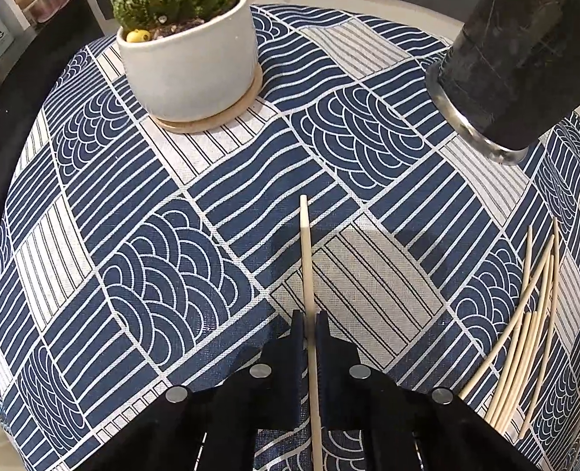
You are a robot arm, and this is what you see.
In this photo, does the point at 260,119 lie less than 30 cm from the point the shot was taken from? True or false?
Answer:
True
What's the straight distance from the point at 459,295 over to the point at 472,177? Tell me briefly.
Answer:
Around 8.4 cm, point to point.
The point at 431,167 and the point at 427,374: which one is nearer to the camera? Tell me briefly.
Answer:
The point at 427,374, by the look of it.
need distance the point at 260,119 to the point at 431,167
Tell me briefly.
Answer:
Somewhere around 11.3 cm.
